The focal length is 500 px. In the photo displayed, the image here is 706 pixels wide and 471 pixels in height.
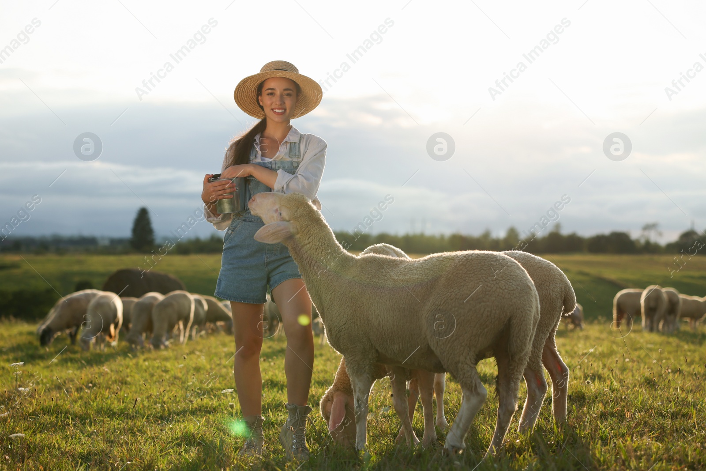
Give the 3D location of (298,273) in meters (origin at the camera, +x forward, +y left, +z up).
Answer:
(3.86, 0.41, -0.29)

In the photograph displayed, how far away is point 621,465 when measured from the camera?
9.60ft

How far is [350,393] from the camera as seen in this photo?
150 inches

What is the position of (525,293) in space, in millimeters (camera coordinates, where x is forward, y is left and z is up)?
(2961, -1010, -342)

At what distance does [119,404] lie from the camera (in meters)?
5.22

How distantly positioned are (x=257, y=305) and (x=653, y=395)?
345 centimetres

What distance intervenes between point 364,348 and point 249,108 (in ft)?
7.71

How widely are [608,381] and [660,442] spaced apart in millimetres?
1705

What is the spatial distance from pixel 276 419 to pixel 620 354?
17.0ft

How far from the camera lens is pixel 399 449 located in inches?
132

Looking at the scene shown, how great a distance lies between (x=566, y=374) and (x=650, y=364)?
3425mm

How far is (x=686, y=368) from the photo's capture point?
5.97 metres

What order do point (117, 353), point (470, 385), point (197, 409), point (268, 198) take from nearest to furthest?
point (470, 385) → point (268, 198) → point (197, 409) → point (117, 353)

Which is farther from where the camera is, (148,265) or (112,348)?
(148,265)

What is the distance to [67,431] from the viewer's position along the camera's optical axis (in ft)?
13.9

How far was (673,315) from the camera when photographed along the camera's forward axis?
50.1 ft

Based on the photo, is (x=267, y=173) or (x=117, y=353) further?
(x=117, y=353)

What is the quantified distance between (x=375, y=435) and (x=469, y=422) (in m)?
1.09

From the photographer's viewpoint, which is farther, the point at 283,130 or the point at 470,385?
the point at 283,130

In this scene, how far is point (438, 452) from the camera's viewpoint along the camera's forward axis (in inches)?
123

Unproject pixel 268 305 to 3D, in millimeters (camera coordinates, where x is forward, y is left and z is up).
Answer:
(13906, 2339, -1932)

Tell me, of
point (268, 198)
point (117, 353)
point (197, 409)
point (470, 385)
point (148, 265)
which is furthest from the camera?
point (148, 265)

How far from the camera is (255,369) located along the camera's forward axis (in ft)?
13.0
